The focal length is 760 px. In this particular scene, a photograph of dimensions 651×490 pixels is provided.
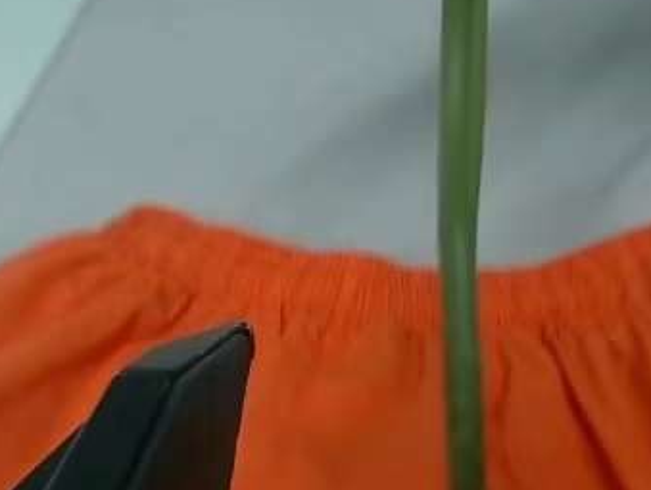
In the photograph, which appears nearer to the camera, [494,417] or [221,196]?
[494,417]

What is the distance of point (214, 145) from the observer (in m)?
0.34

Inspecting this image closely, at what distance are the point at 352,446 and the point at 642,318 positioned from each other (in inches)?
4.46

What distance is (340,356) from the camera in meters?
0.25

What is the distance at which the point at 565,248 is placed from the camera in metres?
0.30

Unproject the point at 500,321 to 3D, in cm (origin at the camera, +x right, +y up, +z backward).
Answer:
(6.2, -2.8, -26.6)

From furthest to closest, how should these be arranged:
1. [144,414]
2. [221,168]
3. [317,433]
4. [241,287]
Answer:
[221,168]
[241,287]
[317,433]
[144,414]

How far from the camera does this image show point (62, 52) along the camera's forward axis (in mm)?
390

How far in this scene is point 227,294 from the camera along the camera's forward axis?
0.911 feet

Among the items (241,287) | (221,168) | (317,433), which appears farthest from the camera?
(221,168)

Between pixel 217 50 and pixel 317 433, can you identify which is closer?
pixel 317 433

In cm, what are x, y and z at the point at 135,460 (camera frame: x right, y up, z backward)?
(-1.7, -1.9, -6.9)

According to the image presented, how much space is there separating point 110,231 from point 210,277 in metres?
0.04

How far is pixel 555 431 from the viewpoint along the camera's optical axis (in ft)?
0.77

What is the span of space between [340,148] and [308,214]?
40mm

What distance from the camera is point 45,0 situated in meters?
0.42

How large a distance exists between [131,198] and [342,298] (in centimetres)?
10.9

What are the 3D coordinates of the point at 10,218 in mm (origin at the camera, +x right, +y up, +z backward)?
(-126, 10, -321)

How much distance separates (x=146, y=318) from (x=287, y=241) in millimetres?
68

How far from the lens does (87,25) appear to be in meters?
0.40

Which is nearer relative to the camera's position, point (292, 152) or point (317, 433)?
point (317, 433)

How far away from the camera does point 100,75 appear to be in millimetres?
378

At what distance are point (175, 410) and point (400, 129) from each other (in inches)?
11.17
